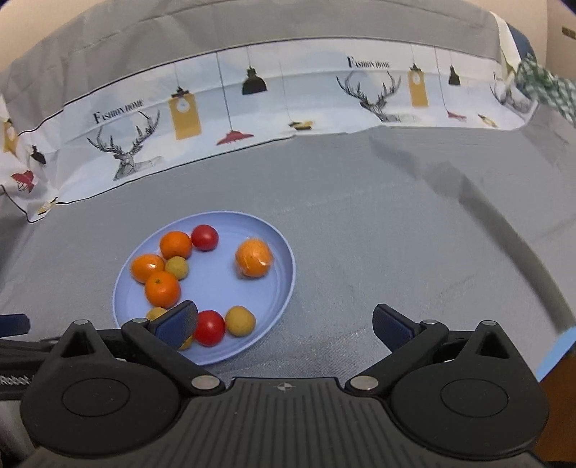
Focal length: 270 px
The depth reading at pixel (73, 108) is 42.3 cm.
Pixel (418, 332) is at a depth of 8.7 cm.
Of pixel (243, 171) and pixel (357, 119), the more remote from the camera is pixel (357, 119).
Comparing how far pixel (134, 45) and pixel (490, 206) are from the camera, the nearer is pixel (490, 206).
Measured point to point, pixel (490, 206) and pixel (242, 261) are 33.3 cm apart.
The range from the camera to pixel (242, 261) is 26.2 cm.
